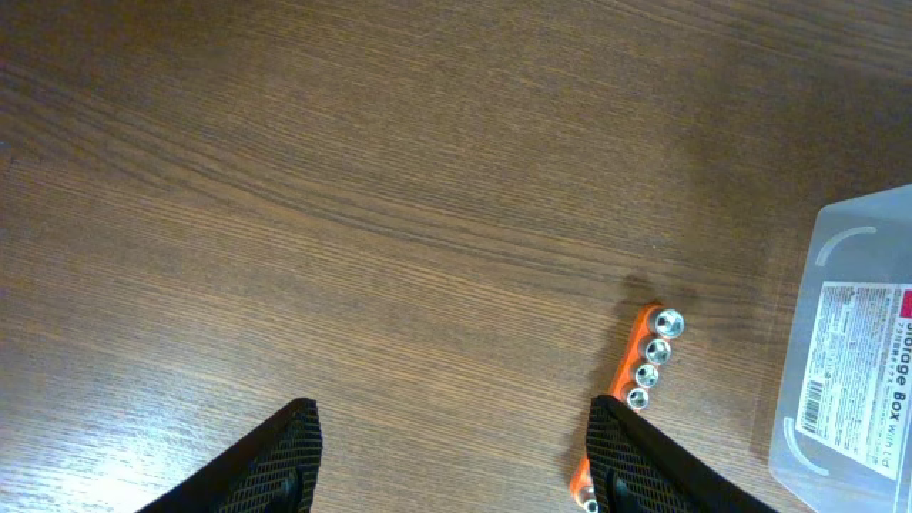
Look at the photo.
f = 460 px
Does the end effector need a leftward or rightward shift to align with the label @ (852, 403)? Right.
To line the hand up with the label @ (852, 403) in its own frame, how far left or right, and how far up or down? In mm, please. Right: 170 millimetres and down: 70 millimetres.
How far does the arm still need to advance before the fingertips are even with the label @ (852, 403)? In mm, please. 78 millimetres.
